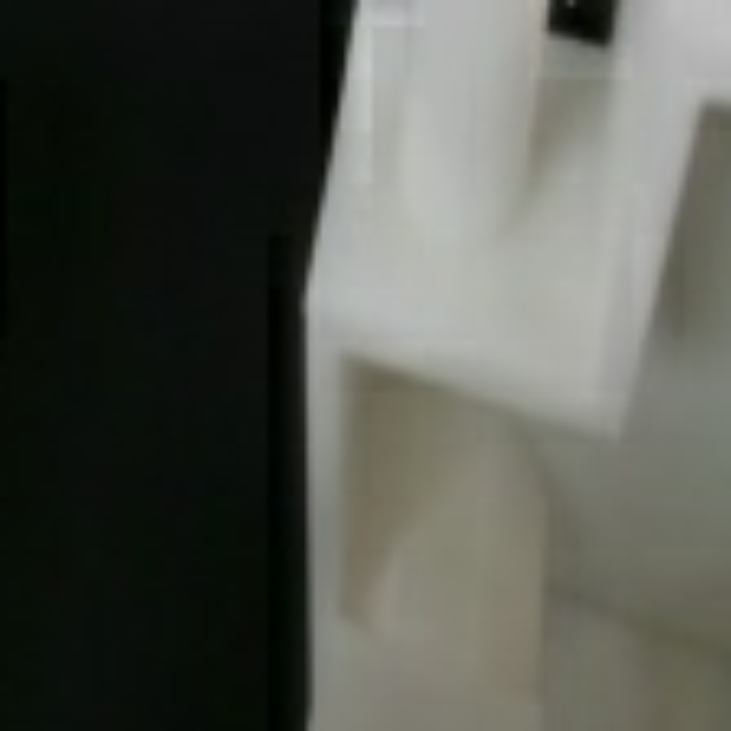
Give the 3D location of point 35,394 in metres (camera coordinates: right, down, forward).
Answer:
(-0.061, 0.003, 0.190)

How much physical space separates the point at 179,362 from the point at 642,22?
11.4 cm

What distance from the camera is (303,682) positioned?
0.567 feet

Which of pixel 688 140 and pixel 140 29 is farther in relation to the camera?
pixel 140 29

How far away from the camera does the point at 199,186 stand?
8.19 inches

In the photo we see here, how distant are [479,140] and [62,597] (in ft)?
0.330

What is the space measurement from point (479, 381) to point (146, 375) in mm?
98

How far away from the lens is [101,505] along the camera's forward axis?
7.17 inches

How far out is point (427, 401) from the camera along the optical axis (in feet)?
0.502

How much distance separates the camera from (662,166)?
0.091 m

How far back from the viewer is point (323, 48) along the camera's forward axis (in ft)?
0.728

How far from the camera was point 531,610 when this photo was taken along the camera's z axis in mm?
150

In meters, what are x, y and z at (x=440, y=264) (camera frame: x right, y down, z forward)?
(0.008, -0.006, 0.112)

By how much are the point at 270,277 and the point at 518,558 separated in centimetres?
7.0

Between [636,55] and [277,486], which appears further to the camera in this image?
[277,486]

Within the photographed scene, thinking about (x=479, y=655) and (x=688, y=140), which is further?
(x=479, y=655)

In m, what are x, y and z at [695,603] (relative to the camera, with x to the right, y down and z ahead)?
(0.051, 0.021, 0.164)

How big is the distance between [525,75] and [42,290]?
0.122 meters

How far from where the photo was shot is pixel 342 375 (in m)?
0.118

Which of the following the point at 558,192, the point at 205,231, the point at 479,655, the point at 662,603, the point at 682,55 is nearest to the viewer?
the point at 682,55

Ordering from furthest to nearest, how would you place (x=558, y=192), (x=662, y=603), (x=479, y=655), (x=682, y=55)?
(x=662, y=603), (x=479, y=655), (x=558, y=192), (x=682, y=55)

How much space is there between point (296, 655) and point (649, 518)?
0.059 metres

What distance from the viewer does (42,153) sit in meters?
0.210
